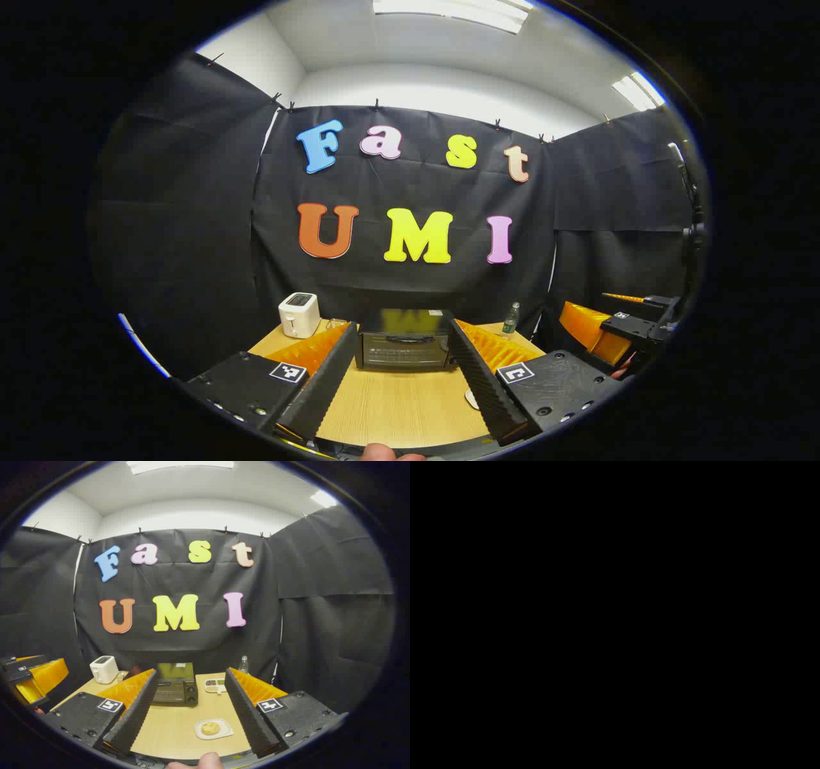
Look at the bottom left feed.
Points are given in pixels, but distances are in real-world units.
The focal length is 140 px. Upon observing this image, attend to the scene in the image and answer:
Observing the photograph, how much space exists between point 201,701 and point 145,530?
64.83 inches

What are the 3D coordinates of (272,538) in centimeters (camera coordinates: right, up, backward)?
(80.6, 97.8, -118.1)

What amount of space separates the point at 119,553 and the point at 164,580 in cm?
52.5

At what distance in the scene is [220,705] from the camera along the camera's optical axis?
559 mm

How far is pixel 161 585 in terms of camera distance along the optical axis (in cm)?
105.5

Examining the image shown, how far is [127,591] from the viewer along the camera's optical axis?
3.132 ft

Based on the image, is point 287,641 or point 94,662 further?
point 287,641

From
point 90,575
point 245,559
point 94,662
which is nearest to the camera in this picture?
point 94,662

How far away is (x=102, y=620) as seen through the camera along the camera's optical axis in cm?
86.8

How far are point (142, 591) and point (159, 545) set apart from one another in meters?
0.513

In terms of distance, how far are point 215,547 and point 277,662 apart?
135.6 cm

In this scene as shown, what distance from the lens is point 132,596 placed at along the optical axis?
3.178 feet

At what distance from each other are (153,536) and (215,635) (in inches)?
46.08

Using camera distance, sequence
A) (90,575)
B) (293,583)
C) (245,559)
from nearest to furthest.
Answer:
(90,575) < (293,583) < (245,559)

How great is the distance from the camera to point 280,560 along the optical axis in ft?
3.765

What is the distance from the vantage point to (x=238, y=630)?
1110 millimetres

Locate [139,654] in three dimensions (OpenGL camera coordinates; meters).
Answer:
(-0.512, -0.356, -0.951)

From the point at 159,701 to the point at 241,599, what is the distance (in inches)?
40.19

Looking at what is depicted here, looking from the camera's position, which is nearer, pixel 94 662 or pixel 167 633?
pixel 94 662

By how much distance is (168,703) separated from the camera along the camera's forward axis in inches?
21.15

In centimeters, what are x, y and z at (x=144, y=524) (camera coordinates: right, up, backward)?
(-58.3, 106.6, -101.0)

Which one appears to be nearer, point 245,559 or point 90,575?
point 90,575

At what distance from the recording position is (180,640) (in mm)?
1037
